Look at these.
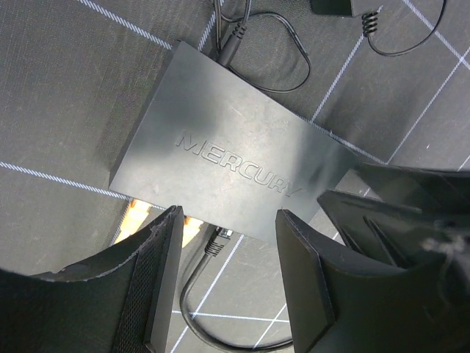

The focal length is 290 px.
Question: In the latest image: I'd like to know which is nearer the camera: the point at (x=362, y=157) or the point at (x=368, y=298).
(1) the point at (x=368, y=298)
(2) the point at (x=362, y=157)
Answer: (1) the point at (x=368, y=298)

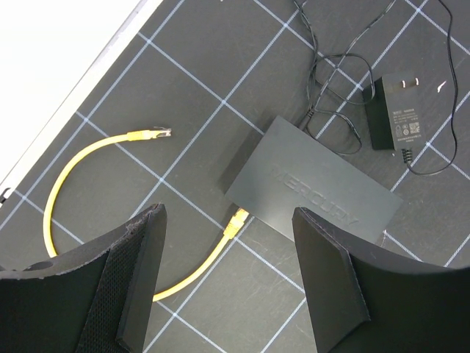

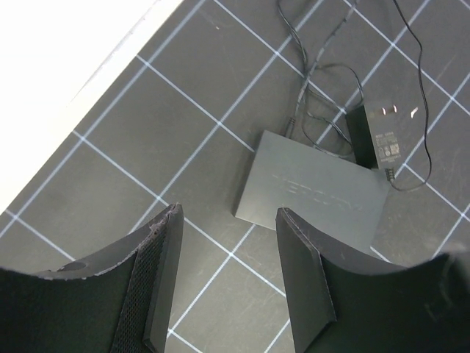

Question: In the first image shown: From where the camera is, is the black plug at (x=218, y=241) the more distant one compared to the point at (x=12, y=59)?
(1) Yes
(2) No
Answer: (1) Yes

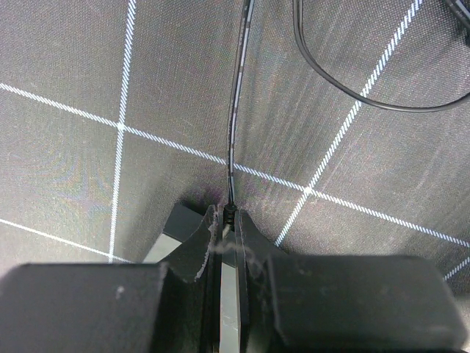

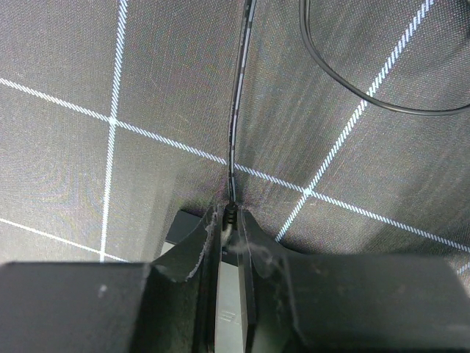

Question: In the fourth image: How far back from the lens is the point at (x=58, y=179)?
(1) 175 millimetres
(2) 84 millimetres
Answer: (1) 175 millimetres

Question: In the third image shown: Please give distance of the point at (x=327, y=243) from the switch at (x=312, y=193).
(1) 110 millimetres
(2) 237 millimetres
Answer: (2) 237 millimetres

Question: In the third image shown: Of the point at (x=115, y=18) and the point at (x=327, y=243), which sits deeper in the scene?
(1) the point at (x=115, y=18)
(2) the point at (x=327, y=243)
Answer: (1) the point at (x=115, y=18)

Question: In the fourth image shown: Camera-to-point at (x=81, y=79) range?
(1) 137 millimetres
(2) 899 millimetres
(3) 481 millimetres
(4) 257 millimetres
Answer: (1) 137 millimetres

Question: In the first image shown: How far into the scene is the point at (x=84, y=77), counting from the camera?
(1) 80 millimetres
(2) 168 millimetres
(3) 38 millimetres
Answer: (2) 168 millimetres

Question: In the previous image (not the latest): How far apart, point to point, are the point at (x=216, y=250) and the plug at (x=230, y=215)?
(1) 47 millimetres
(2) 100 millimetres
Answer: (1) 47 millimetres

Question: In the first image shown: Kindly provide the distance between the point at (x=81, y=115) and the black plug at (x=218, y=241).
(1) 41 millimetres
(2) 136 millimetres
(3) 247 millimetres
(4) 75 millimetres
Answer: (2) 136 millimetres

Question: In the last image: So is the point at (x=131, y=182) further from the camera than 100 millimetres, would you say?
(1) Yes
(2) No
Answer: (1) Yes

